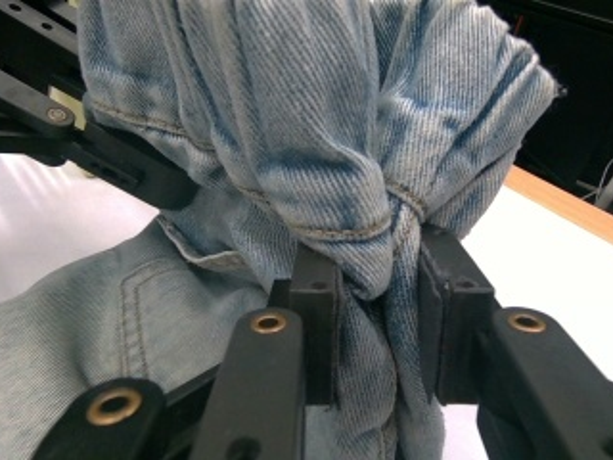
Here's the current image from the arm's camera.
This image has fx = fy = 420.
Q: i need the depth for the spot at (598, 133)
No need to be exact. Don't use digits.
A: one hundred forty-three centimetres
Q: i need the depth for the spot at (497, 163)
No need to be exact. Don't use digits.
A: nine centimetres
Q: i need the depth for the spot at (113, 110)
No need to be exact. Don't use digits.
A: eleven centimetres
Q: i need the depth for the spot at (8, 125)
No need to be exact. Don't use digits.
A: thirteen centimetres
